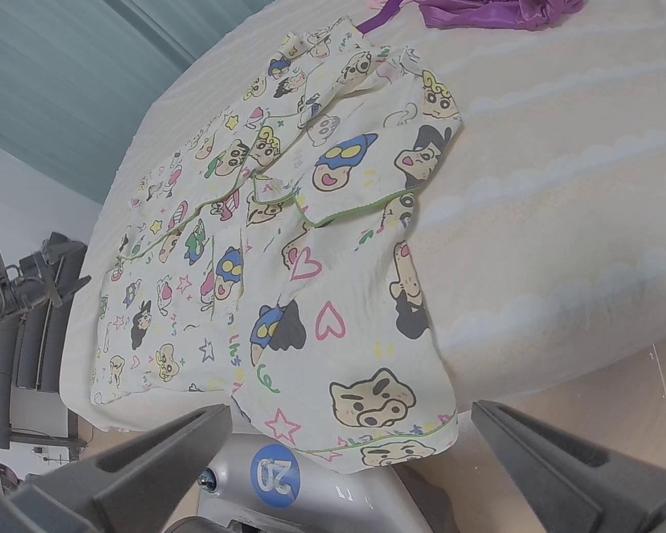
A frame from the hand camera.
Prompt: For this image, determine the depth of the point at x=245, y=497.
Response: 32.1 cm.

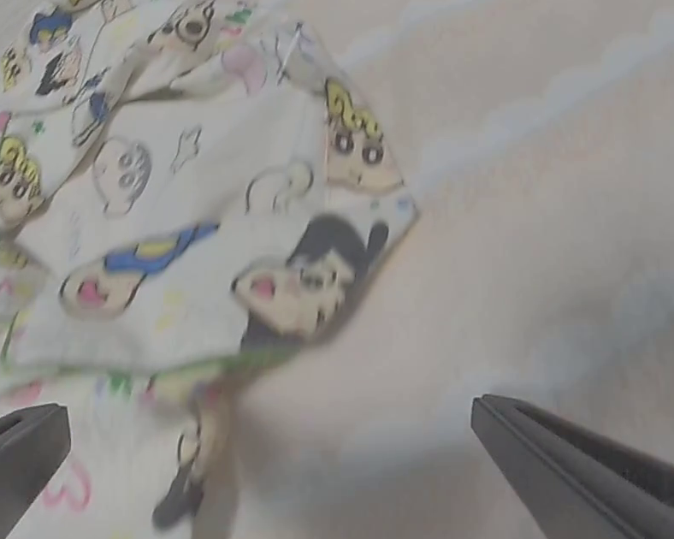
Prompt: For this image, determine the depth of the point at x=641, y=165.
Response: 13.2 cm.

